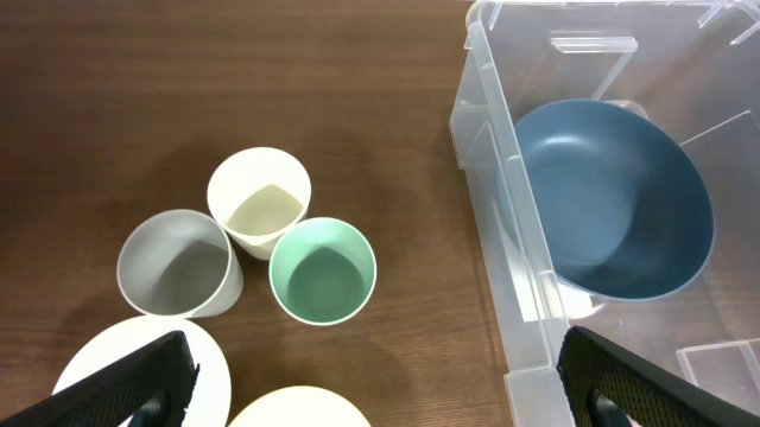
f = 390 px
When laying out callouts, which side of the white cup seen at x=259, y=184, left or right, is farther from the gripper?
Left

To blur out the white cup seen at x=259, y=184 for privacy, which half of the image can stay sharp, left or right?
Right

With y measured upward from the image's bottom edge, which of the white cup seen at x=259, y=184 or the green cup seen at x=323, y=266 comes first when sorting by y ascending?
The green cup

